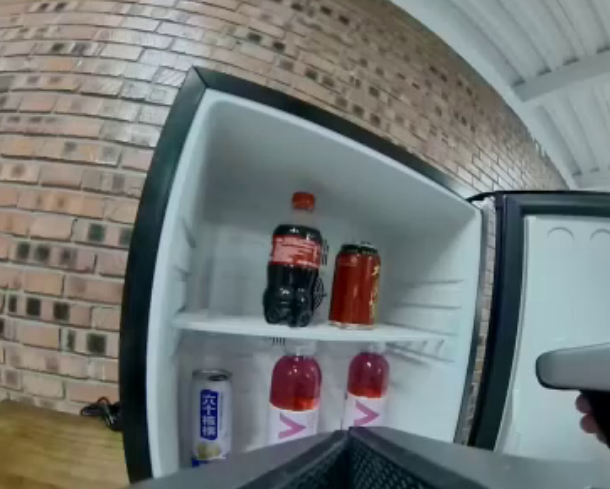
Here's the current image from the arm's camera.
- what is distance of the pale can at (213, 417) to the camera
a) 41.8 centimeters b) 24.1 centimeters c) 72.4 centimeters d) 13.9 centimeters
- b
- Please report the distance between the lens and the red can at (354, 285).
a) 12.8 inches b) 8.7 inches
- a
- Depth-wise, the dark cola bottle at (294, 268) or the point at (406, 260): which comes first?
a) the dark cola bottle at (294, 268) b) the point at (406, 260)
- a
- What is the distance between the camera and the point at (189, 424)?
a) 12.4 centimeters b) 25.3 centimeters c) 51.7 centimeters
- b
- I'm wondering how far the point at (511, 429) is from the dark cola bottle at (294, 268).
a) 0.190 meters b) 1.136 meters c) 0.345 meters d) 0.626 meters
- c
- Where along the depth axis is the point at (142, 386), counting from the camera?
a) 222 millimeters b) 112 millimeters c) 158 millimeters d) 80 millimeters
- c
